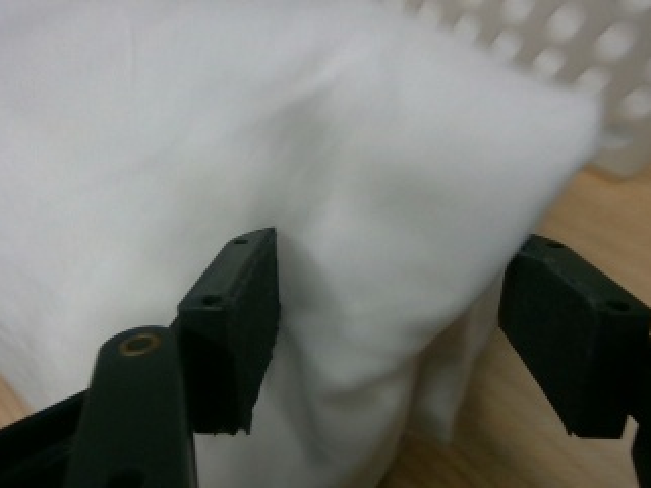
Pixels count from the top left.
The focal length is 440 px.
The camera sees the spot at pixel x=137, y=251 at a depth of 12.5 cm.
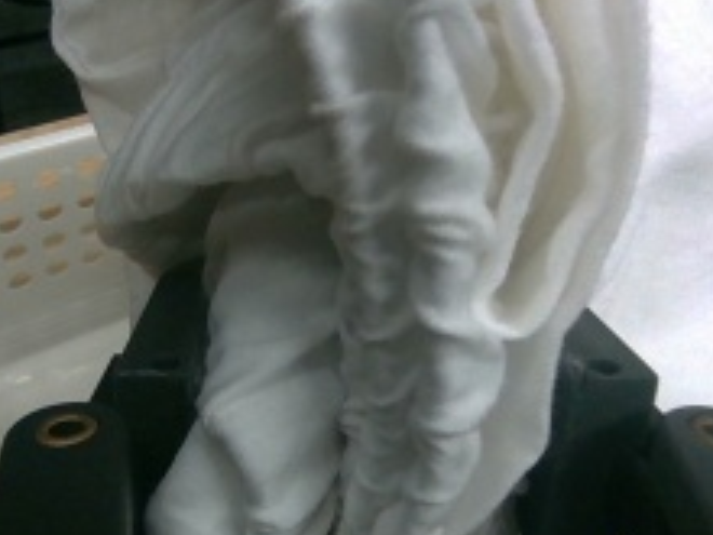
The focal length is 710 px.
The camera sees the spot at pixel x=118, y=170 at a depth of 9.0 cm.
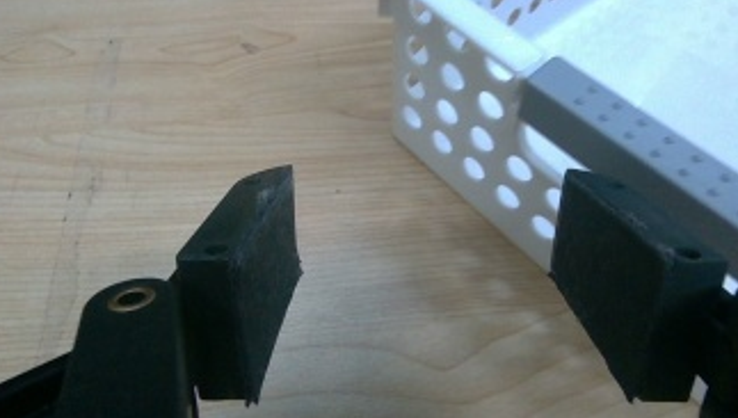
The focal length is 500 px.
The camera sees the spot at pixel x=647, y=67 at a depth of 22.4 cm.
